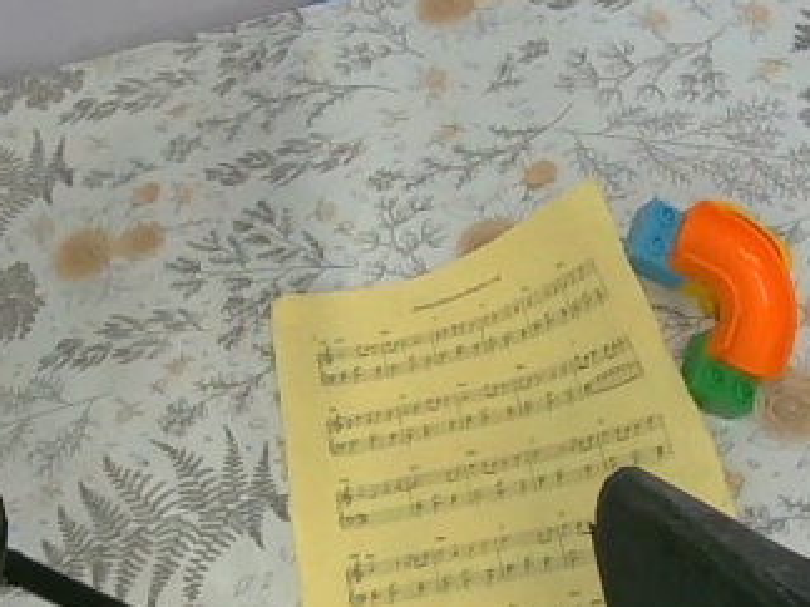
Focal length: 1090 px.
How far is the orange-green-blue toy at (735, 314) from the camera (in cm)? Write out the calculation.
Physical span ≈ 8.7 cm
Opposite edges: (689, 212), (765, 381)
Span in the image = √((765 − 689)² + (381 − 212)²) = 185 px
Depth = focal length × physical span ÷ span in the image = 1090 × 8.7 ÷ 185 = 51.3 cm
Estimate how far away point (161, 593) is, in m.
0.566
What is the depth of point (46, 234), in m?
0.717
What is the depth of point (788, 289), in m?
0.507
